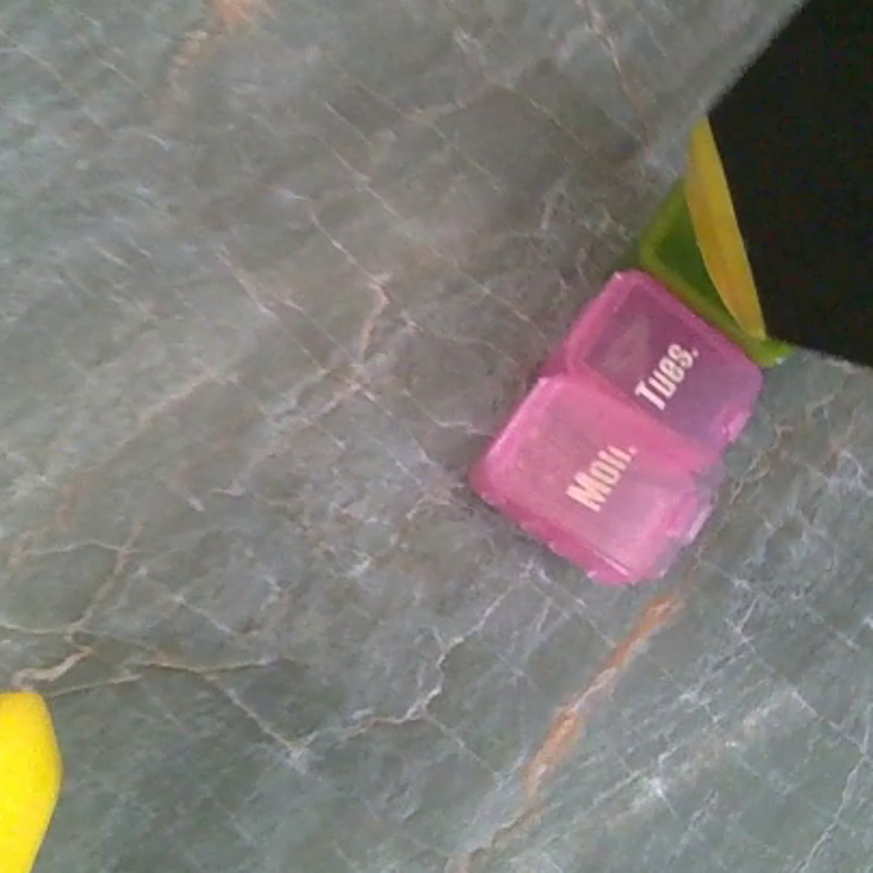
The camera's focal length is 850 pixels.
What's the pink end box near <604, 466>'s width? Tell me briefly.
Something like 0.042 metres.

